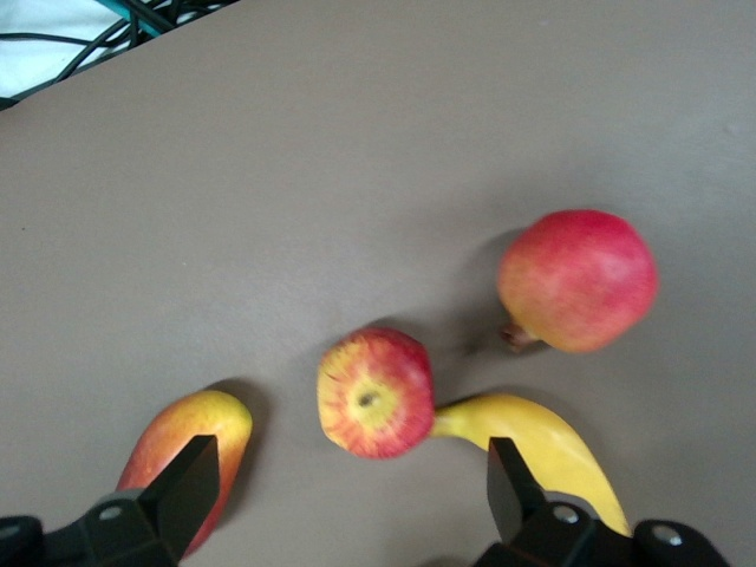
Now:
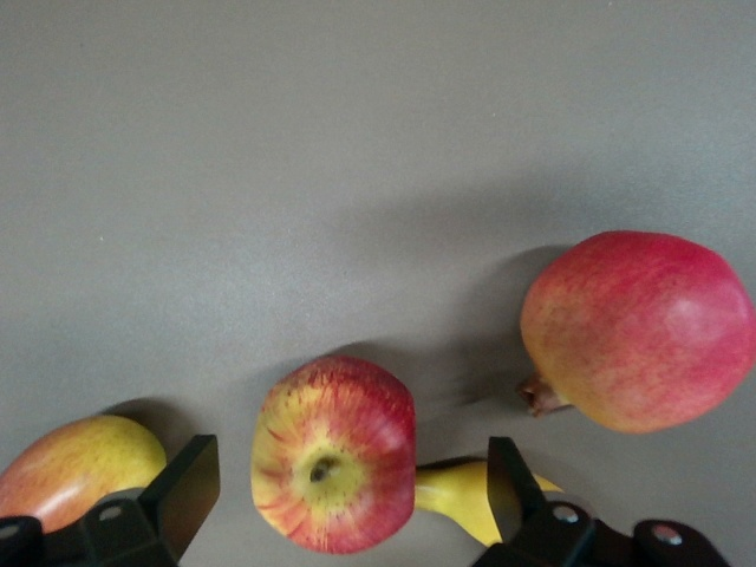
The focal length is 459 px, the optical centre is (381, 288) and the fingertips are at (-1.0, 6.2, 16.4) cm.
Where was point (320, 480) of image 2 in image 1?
[367, 406]
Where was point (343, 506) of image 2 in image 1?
[385, 422]
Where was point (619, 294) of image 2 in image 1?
[554, 254]
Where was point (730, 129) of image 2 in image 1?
[638, 126]
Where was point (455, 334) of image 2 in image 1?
[453, 302]
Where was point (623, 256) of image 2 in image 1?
[555, 228]
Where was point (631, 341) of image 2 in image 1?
[565, 285]
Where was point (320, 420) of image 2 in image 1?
[362, 364]
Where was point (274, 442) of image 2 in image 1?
[333, 382]
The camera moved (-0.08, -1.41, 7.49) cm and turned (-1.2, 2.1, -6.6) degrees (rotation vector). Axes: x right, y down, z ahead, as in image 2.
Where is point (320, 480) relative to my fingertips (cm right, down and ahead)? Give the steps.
Match in image 1: (367, 406)
Lens distortion: small
With the camera's turn undone = (367, 406) rotated by (1.2, -2.1, 6.6) degrees = (337, 393)
Shift in y = 393 - 480 = -87 px
Pixels from centre = 393 - 288 = 105 px
Depth = (focal length * move down - pixels from centre * move ahead) / shift = (459 * (-1.41) - 105 * 7.49) / (-87) = (-647.19 - 786.45) / (-87) = -1433.64 / (-87) = 16.5 cm
Right of the camera = (x - centre x) * depth / focal length = (320 - 381) * 16.5 / 459 = -2.2 cm
Down from the camera = (y - centre y) * depth / focal length = (480 - 288) * 16.5 / 459 = 6.9 cm
Offset = (right, down, depth) - fingertips = (-2.2, 6.9, 16.5) - (-1.0, 6.2, 16.4) = (-1.2, 0.7, 0.1) cm
Is that point where the fingertips would close? yes
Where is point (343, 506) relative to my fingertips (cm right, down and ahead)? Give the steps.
Match in image 1: (385, 422)
Lens distortion: small
With the camera's turn undone = (385, 422) rotated by (1.2, -2.1, 6.6) degrees = (353, 410)
Shift in y = 410 - 506 = -96 px
Pixels from centre = 410 - 288 = 122 px
Depth = (focal length * move down - pixels from centre * move ahead) / shift = (459 * (-1.41) - 122 * 7.49) / (-96) = (-647.19 - 913.78) / (-96) = -1560.97 / (-96) = 16.3 cm
Right of the camera = (x - centre x) * depth / focal length = (343 - 381) * 16.3 / 459 = -1.3 cm
Down from the camera = (y - centre y) * depth / focal length = (506 - 288) * 16.3 / 459 = 7.7 cm
Offset = (right, down, depth) - fingertips = (-1.3, 7.7, 16.3) - (-1.0, 6.2, 16.4) = (-0.3, 1.5, -0.1) cm
Is that point where the fingertips would close? maybe
